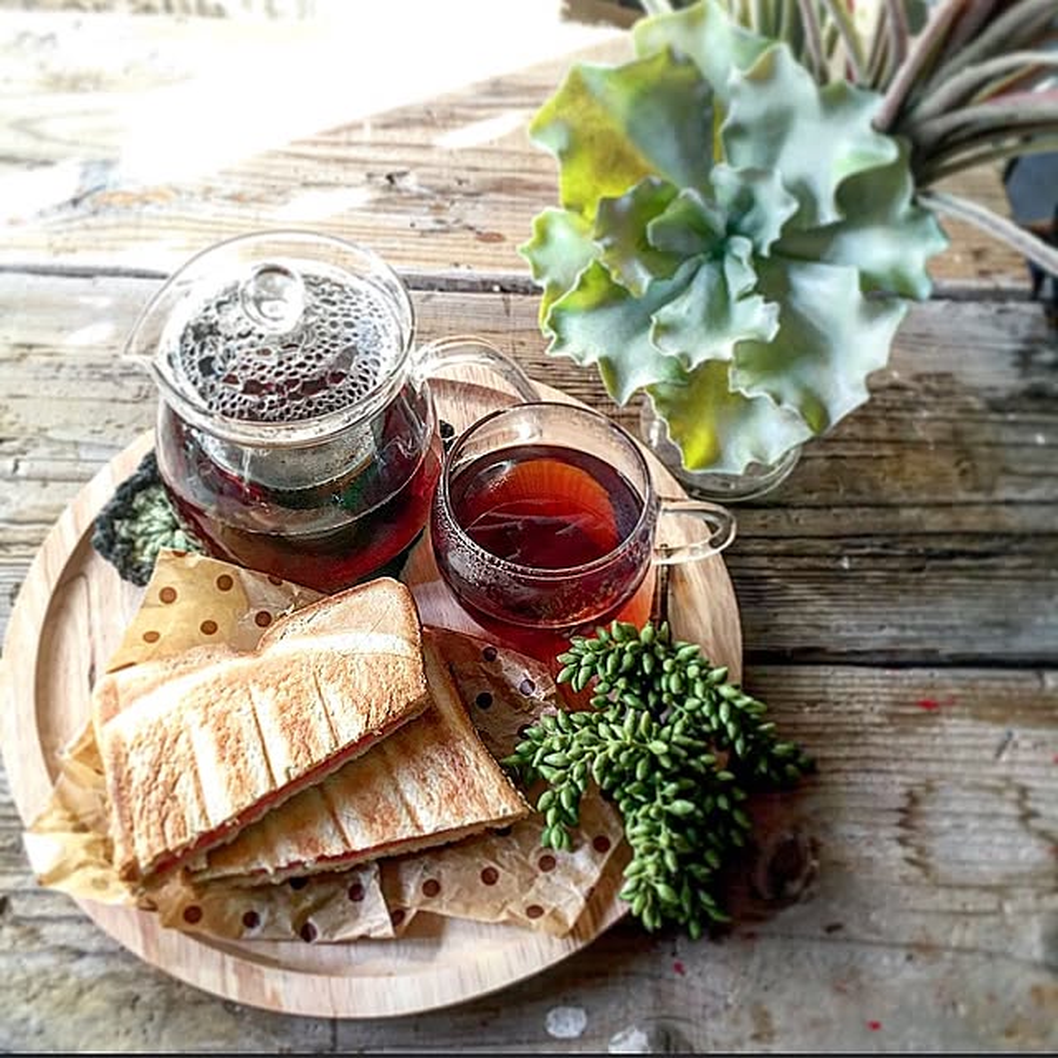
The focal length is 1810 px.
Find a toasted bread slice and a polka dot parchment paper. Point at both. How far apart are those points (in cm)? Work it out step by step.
Toasted bread slice: at (381, 799), depth ≈ 58.9 cm
Polka dot parchment paper: at (333, 895), depth ≈ 58.8 cm
Gap across the image ≈ 3.5 cm
Depth gap = 58.9 - 58.8 = 0.1 cm
Total distance = √(gap across the image² + depth gap²) = √(3.5² + 0.1²) = 3.5 cm
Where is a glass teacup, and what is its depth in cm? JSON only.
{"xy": [556, 524], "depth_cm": 62.9}
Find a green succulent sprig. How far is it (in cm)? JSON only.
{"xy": [657, 764], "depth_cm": 57.8}
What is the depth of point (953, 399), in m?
0.741
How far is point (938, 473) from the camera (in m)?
0.721
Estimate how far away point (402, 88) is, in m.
0.811
